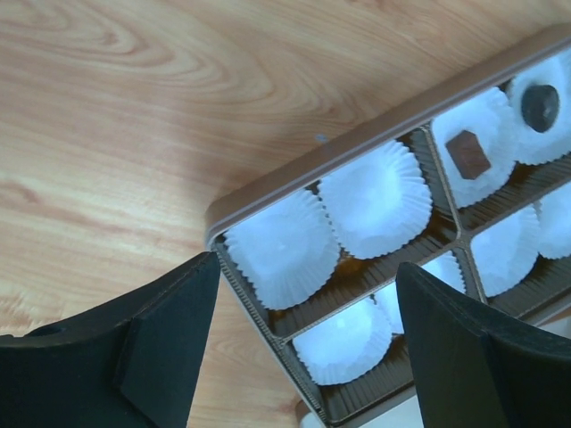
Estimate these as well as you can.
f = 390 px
(1) Across, is the chocolate at <463, 146> bigger than 0.4 inches? Yes or no?
Solution: yes
(2) How far back from the lens is the chocolate at <463, 146>? [inches]
Solution: 12 inches.
